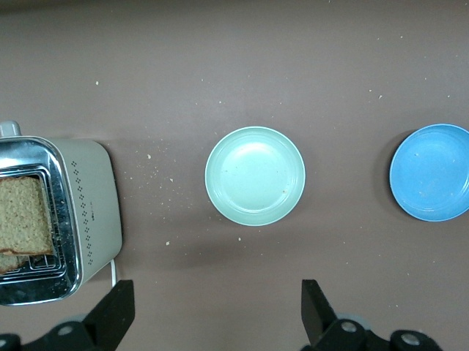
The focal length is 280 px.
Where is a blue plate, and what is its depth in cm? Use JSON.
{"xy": [429, 175], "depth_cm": 57.8}
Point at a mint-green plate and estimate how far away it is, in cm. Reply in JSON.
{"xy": [254, 170], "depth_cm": 57.8}
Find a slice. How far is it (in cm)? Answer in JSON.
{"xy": [25, 232], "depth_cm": 39.3}
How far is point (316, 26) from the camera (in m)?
0.55
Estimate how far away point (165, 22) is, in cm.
55.0
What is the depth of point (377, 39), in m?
0.56
